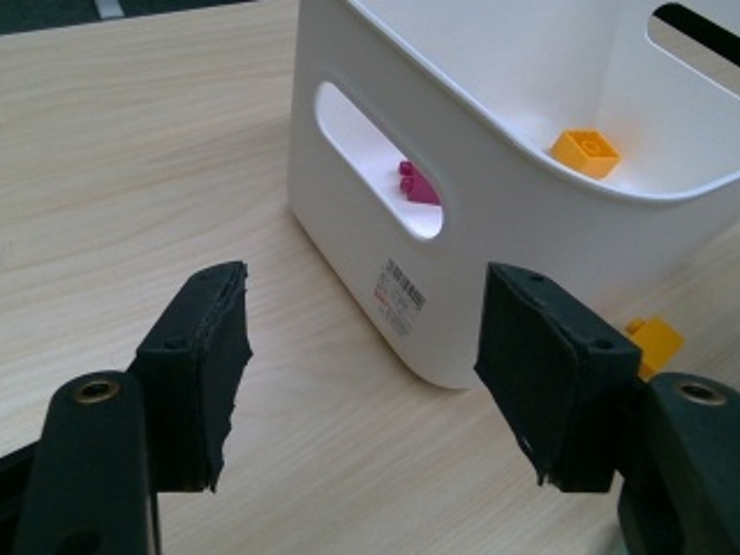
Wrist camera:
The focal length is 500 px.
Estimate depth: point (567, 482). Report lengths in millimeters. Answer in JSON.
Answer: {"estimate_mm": 80}
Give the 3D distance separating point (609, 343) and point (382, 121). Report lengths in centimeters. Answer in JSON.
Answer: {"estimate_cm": 13.2}
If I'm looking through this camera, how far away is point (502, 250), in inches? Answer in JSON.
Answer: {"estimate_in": 6.5}
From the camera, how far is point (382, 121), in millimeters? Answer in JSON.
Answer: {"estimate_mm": 185}
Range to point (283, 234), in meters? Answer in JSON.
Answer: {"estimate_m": 0.296}
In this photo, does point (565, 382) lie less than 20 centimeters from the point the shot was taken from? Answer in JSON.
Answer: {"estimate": true}
